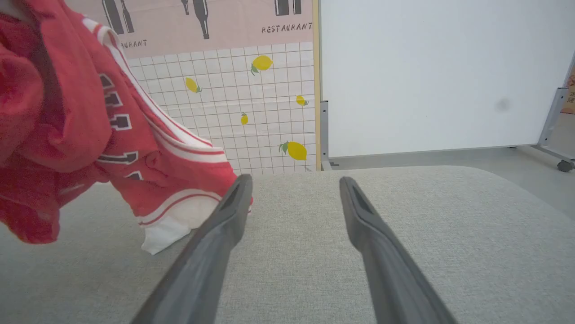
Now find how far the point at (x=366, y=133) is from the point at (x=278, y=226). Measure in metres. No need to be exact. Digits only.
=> 0.93
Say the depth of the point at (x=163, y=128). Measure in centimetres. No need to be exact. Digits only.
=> 19
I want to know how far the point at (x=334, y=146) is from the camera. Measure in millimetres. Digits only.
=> 1141
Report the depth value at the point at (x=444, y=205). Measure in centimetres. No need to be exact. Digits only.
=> 32
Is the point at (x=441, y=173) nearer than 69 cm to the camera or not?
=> yep
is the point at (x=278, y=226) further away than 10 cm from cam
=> yep
